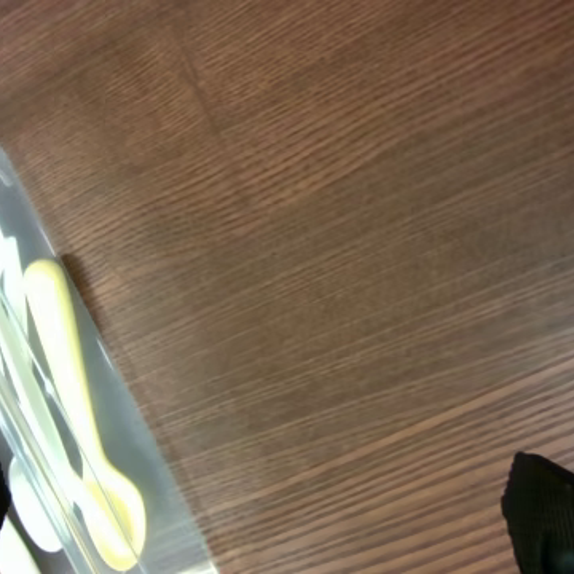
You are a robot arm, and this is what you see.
The distance from the fingertips to the yellow spoon @ 118,531 is 0.193 m.
